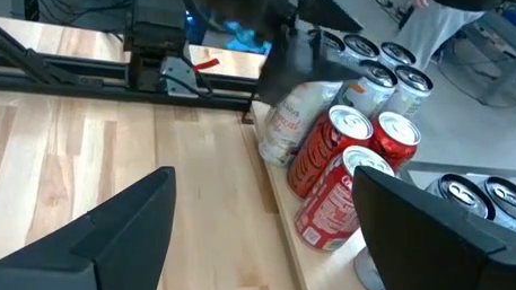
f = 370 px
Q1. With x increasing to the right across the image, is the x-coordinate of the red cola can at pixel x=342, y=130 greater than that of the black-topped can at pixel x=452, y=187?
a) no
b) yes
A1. a)

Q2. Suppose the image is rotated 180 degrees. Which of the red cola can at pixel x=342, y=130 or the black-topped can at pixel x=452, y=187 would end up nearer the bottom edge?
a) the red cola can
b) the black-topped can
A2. a)

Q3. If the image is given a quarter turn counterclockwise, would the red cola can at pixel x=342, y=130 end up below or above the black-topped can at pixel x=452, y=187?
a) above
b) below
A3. b)

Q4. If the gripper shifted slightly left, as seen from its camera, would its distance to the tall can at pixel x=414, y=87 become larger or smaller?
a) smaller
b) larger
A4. b)

